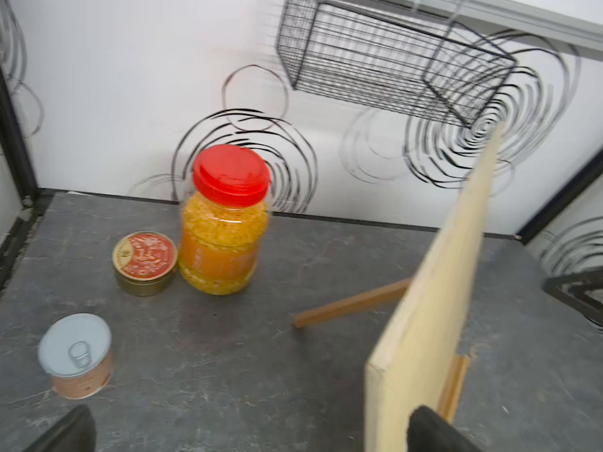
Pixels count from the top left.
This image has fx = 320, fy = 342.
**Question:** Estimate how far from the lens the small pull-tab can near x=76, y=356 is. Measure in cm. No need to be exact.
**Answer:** It's 33 cm away.

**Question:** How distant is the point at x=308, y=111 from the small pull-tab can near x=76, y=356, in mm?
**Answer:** Around 527 mm.

